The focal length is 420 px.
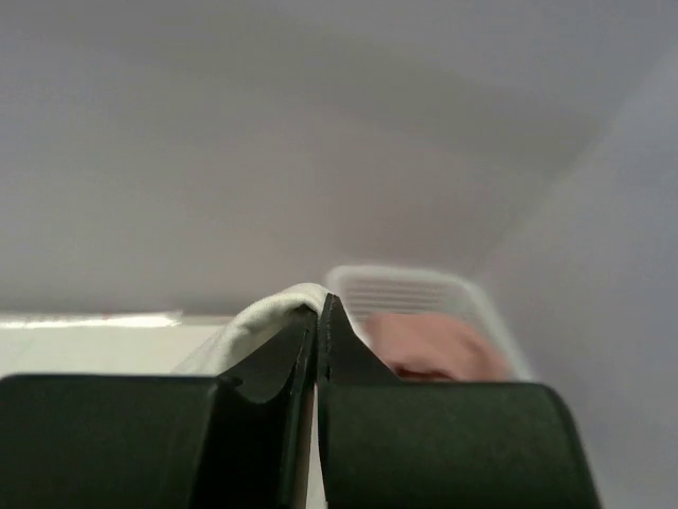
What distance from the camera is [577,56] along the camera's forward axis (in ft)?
1.396

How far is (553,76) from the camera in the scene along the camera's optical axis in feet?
1.432

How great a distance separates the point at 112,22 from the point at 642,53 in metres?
0.507

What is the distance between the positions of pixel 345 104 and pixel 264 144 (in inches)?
3.46

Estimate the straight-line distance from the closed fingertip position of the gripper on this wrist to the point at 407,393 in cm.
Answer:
11.7

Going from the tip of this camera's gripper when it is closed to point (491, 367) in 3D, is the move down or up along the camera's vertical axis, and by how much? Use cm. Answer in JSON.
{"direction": "down", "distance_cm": 10.6}

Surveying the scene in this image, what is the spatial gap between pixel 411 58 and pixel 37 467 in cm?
41.3

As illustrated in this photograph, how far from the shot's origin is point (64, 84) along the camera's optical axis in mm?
317

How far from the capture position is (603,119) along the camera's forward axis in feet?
1.605

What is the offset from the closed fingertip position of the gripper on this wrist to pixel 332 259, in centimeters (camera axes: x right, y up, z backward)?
(-0.3, 1.9, -41.2)

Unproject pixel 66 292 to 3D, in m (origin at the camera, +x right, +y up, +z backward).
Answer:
(-0.315, -0.036, -0.474)

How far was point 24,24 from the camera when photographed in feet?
0.932

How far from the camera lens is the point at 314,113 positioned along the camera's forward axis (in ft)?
1.294

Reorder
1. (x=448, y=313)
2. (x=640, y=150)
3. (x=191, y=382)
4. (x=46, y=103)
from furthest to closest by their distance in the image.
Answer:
(x=448, y=313), (x=640, y=150), (x=46, y=103), (x=191, y=382)

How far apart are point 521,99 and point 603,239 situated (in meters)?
0.190

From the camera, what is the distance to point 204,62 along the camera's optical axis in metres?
0.333

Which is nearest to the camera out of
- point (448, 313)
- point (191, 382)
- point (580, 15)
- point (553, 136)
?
point (191, 382)

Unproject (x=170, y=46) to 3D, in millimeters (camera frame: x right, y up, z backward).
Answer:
(-131, 166, -318)

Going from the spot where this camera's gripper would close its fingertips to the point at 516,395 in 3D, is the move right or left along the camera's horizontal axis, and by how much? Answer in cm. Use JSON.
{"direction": "right", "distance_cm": 2.1}

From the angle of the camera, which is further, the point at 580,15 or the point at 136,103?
the point at 580,15

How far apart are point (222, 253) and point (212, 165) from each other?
127 millimetres

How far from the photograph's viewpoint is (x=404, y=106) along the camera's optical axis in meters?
0.415

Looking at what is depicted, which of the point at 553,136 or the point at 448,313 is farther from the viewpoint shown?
the point at 448,313

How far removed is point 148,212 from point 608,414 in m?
0.548

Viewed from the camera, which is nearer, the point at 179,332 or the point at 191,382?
the point at 191,382

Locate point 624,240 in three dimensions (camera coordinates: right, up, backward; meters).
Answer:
(0.320, 0.023, -0.460)

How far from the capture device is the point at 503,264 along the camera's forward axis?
60.4cm
